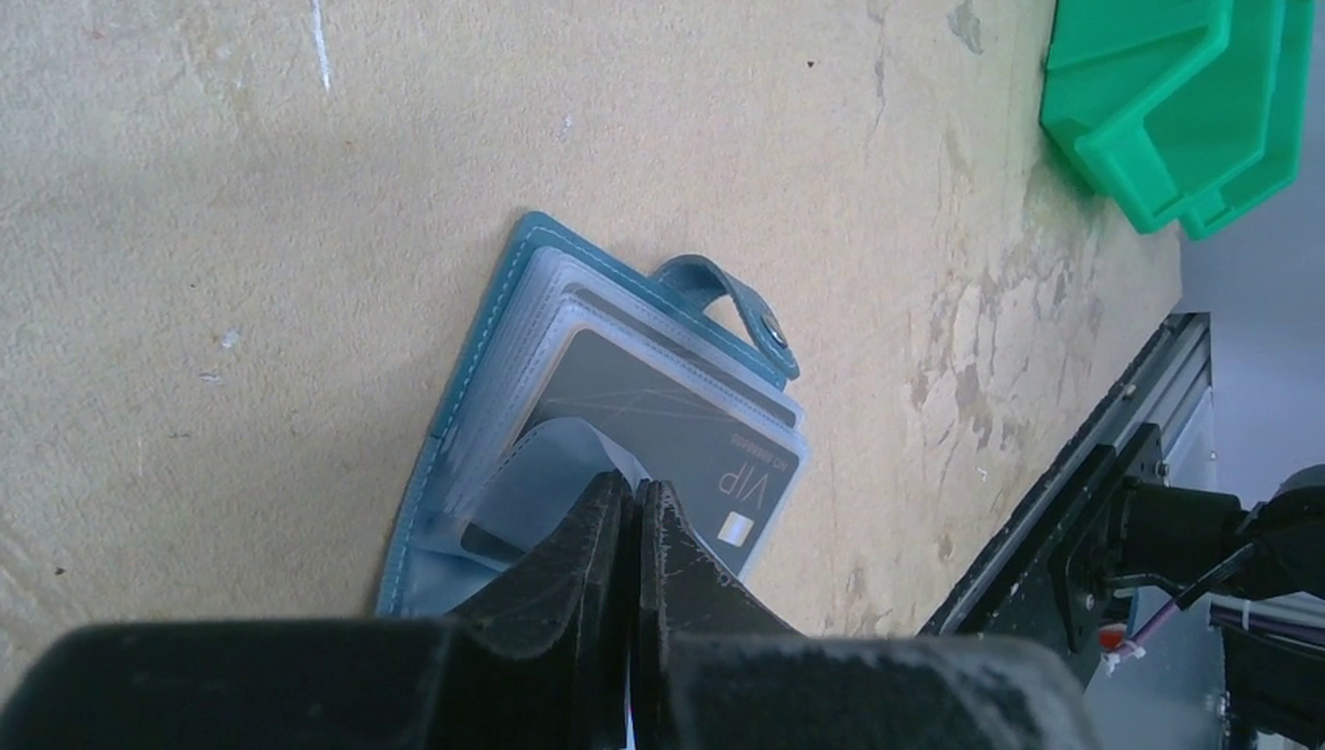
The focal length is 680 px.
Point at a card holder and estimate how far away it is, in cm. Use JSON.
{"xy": [600, 366], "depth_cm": 15.8}
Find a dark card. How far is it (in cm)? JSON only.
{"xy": [697, 449], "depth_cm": 17.2}
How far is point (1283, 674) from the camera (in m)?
0.70
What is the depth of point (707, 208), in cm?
20.4
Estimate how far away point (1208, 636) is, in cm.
67.8
